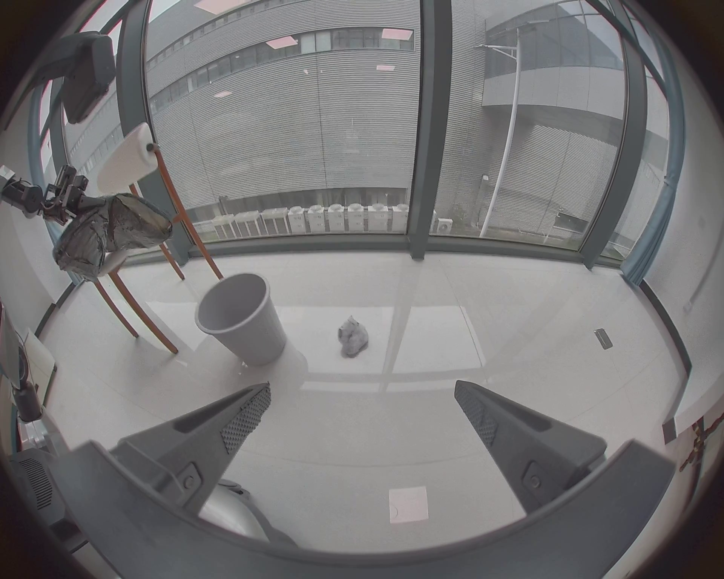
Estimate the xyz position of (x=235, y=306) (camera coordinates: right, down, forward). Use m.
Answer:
(-0.409, 0.054, 0.571)

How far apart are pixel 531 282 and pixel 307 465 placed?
3.953 ft

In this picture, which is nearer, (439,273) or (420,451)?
(420,451)

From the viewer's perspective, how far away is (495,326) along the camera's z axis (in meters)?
0.646

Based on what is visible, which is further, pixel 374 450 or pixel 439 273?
pixel 439 273

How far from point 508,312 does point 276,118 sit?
1289mm

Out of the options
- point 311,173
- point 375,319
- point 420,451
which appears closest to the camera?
point 420,451

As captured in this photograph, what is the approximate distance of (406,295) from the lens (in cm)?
77.6

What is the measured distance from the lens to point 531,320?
64.7cm

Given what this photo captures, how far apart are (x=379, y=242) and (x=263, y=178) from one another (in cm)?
67.4

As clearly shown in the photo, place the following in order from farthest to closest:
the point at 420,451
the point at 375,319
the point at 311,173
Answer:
the point at 311,173 > the point at 375,319 > the point at 420,451

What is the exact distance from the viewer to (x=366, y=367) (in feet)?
1.848

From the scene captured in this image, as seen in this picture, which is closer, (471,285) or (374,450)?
(374,450)

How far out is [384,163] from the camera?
0.801 m

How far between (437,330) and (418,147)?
74.8cm

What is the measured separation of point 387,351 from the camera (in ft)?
1.977

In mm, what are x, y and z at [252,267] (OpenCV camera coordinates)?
(-571, -118, 940)

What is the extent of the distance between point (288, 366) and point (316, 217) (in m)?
0.745

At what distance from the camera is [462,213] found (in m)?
0.935

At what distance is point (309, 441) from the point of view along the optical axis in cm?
41.1

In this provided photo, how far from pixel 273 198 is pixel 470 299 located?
3.436 feet

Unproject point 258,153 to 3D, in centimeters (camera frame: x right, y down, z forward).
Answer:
(-48.9, -64.2, 74.9)

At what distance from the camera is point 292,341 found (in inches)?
24.85
